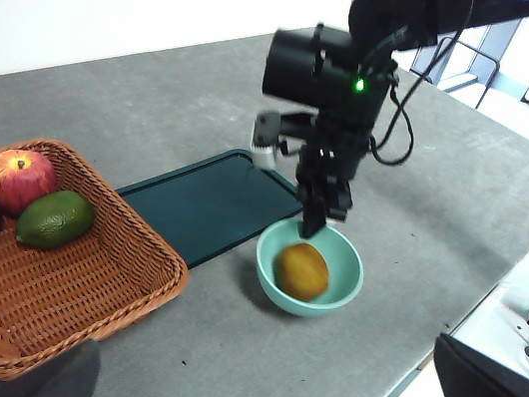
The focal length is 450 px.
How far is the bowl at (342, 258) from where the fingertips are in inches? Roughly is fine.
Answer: 16 inches
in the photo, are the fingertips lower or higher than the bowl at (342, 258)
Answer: lower
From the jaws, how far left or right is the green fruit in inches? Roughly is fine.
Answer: left by 9 inches
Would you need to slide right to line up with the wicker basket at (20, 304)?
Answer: no
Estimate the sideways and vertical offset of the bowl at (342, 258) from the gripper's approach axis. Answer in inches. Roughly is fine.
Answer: right by 3 inches / down by 5 inches
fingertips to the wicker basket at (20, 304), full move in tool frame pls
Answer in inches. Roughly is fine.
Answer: left by 10 inches / down by 6 inches / forward by 12 inches
